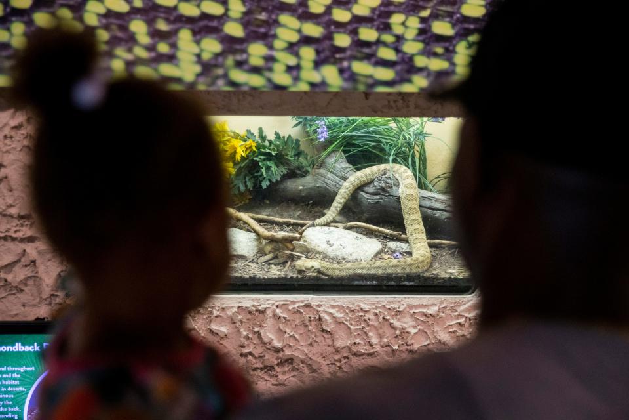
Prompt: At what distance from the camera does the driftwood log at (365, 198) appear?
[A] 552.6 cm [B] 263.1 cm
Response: [B]

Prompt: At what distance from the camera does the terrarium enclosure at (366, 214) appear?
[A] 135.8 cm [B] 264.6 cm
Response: [B]

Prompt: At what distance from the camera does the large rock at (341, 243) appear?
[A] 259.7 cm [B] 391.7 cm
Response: [A]

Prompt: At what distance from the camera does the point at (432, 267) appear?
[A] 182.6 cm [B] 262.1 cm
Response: [B]

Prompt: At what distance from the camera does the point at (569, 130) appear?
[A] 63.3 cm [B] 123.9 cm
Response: [B]

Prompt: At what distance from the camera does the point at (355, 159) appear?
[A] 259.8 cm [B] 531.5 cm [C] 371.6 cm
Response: [A]

